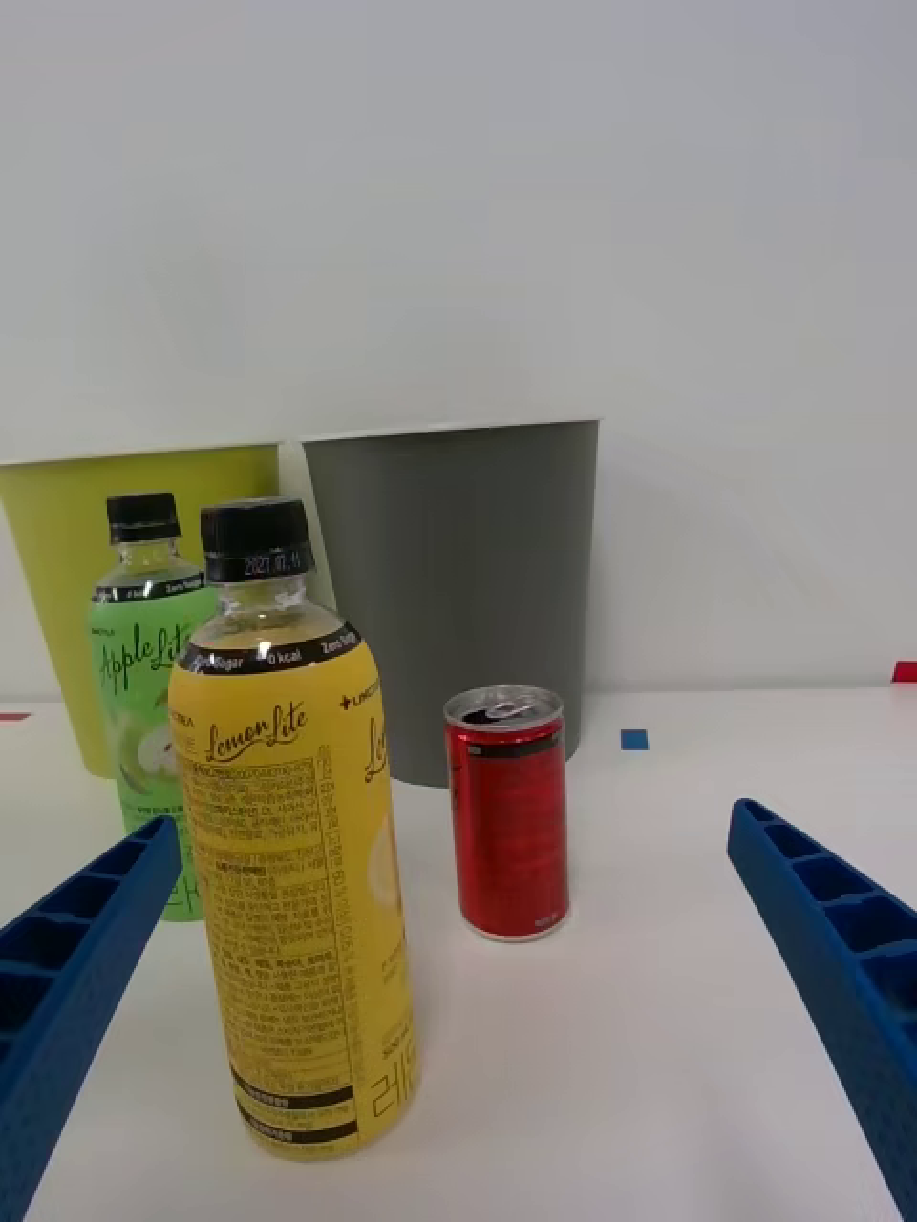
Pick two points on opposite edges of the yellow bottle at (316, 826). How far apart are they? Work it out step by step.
Real size: about 5.9 cm
Endpoints: (193, 840), (393, 819)
Apparent size = sqrt((393 - 193)^2 + (840 - 819)^2) = 201 px
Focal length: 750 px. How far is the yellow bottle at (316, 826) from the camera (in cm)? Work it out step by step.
Depth = focal length * real size / apparent size = 750 * 5.9 / 201 = 22.0 cm
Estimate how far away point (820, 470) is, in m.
0.581
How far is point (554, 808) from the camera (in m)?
0.328
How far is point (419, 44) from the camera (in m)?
0.532
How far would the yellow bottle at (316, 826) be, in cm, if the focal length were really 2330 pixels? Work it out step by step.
Depth = focal length * real size / apparent size = 2330 * 5.9 / 201 = 68.4 cm
